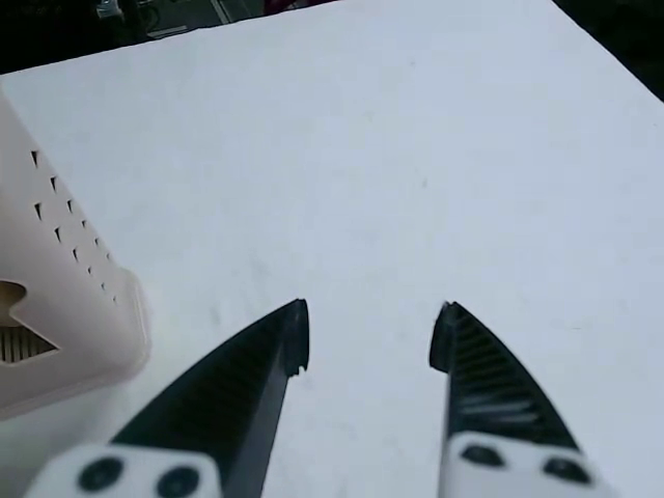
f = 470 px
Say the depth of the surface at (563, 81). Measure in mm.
408 mm

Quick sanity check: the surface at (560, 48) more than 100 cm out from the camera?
no

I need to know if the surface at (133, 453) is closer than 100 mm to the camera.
yes

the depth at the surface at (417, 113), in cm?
37.9 cm

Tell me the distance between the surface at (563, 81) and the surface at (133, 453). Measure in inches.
17.3 in

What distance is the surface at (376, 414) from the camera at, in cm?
26.2 cm

